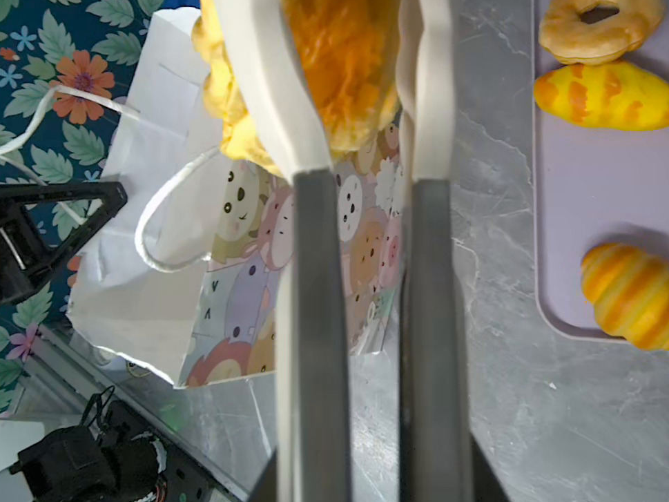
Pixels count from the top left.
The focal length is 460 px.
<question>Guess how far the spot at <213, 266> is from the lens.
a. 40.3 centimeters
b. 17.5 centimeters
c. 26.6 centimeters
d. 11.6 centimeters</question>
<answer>c.</answer>
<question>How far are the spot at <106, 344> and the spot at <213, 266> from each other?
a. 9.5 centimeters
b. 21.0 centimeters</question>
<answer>a.</answer>
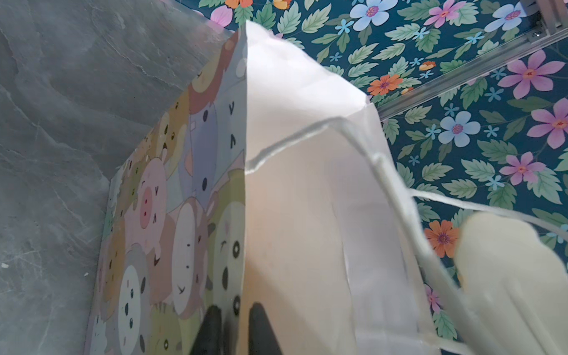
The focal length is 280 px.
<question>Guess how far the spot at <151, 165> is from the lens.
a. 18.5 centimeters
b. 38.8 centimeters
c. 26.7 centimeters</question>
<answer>a.</answer>
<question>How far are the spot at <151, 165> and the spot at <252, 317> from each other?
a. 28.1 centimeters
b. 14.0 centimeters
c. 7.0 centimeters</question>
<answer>b.</answer>
